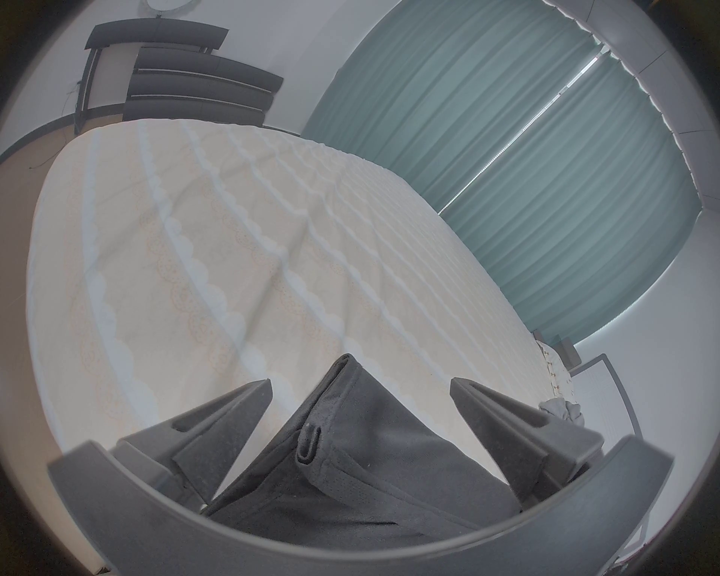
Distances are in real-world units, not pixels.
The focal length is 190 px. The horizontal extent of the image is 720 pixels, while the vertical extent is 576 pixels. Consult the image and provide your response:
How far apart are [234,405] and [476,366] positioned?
1.241 feet

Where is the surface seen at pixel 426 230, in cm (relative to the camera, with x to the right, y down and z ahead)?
(23.3, -19.9, 63.7)

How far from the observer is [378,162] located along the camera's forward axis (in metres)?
1.519

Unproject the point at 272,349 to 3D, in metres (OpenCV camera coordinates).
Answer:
(-0.065, 0.046, 0.135)

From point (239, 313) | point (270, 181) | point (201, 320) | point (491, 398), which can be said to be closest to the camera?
point (491, 398)

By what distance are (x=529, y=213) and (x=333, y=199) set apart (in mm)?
1546

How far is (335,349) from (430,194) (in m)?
1.594

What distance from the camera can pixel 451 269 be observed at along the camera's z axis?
552 mm

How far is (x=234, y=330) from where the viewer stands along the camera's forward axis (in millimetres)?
121

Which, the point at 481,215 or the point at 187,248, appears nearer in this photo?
the point at 187,248

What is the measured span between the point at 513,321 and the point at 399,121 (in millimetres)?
1670

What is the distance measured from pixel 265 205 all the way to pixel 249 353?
0.599 feet

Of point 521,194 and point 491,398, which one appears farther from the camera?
point 521,194

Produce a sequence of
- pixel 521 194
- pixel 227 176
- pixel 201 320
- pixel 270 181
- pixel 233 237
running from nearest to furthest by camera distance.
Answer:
pixel 201 320 < pixel 233 237 < pixel 227 176 < pixel 270 181 < pixel 521 194

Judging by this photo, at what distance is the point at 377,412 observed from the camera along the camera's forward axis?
0.449ft

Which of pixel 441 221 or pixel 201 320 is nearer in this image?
pixel 201 320

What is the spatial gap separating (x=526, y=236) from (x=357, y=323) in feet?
5.350

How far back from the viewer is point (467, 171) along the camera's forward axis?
120.8cm

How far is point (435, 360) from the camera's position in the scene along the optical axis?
248 mm

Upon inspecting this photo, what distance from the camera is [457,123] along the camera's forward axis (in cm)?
109.1

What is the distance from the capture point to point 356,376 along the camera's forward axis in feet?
0.481

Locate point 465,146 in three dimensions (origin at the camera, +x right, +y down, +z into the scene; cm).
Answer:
(79.5, -106.2, 113.8)

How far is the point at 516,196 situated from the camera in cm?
109.4
